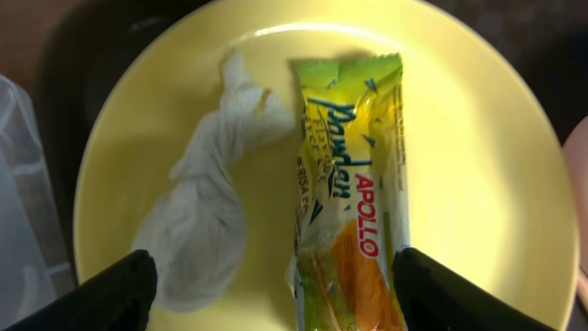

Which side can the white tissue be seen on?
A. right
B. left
B. left
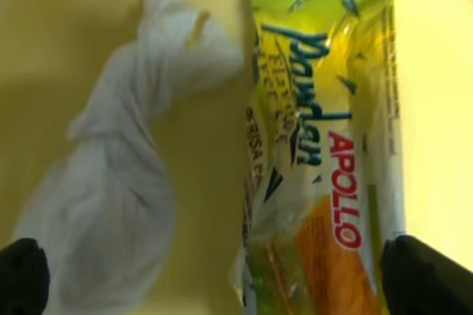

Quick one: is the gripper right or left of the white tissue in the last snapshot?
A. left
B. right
B. right
